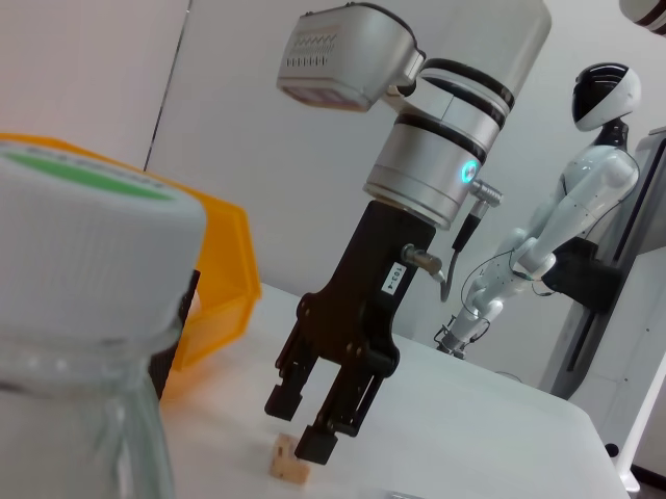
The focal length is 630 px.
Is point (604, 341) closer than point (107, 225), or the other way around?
point (107, 225)

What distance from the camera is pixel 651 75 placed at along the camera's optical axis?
220.7 cm

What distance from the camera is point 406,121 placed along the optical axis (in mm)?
377

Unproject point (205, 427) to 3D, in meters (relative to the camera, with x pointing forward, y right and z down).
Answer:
(0.402, -0.076, 0.111)

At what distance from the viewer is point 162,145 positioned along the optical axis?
819mm

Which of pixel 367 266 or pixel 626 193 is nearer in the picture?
pixel 367 266

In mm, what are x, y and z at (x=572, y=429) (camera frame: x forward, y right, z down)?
(628, 242, 175)

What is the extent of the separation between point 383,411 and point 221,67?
487mm

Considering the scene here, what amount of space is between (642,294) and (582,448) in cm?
139.9

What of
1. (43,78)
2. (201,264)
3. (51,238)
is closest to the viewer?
(51,238)

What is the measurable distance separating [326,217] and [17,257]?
0.733m

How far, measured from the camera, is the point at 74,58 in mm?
617

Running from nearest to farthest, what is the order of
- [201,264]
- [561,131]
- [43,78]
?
1. [201,264]
2. [43,78]
3. [561,131]

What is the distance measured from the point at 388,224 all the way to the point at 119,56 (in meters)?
0.454

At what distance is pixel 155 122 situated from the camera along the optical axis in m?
0.812

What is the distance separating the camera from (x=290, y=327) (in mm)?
652

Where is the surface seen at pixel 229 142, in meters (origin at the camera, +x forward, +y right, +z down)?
(0.806, -0.123, -0.139)

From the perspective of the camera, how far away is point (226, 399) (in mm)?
448

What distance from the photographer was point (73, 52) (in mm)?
611

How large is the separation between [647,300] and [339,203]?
54.04 inches

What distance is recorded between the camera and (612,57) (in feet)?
7.277

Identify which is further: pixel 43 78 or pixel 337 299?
pixel 43 78

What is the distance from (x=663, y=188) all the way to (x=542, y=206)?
371 millimetres
